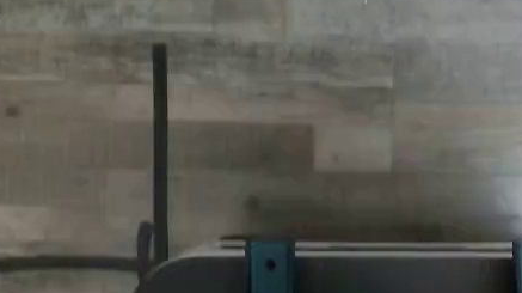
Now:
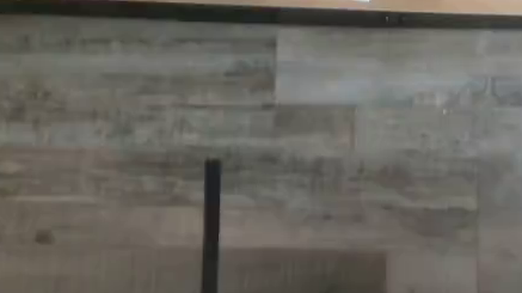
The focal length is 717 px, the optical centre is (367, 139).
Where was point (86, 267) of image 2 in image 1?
[51, 137]
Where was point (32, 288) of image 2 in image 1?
[5, 155]
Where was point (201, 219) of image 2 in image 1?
[151, 96]
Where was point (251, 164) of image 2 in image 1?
[194, 47]
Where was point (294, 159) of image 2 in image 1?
[232, 43]
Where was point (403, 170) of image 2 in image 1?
[329, 53]
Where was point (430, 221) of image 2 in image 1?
[353, 98]
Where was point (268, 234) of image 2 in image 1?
[210, 109]
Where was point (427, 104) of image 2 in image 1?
out of view
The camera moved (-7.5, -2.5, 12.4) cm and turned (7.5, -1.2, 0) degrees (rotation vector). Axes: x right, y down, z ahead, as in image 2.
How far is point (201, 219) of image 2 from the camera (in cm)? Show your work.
In image 1: (151, 96)
Lens distortion: small
Without the rotation = (151, 96) rotated by (-7.5, 1.2, 0) degrees = (167, 190)
Parallax in x = 167 - 201 = -34 px
Pixels from centre = 167 - 367 = -200 px
Depth = (focal length * move right - pixels from centre * move ahead) / parallax = (717 * (-7.5) - (-200) * 12.4) / (-34) = (-5377.5 - (-2480)) / (-34) = -2897.5 / (-34) = 85.2 cm
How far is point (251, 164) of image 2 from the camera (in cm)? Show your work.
In image 1: (194, 47)
Lens distortion: small
Without the rotation = (194, 47) rotated by (-7.5, 1.2, 0) degrees = (211, 142)
Parallax in x = 211 - 251 = -40 px
Pixels from centre = 211 - 367 = -156 px
Depth = (focal length * move right - pixels from centre * move ahead) / parallax = (717 * (-7.5) - (-156) * 12.4) / (-40) = (-5377.5 - (-1934.4)) / (-40) = -3443.1 / (-40) = 86.1 cm
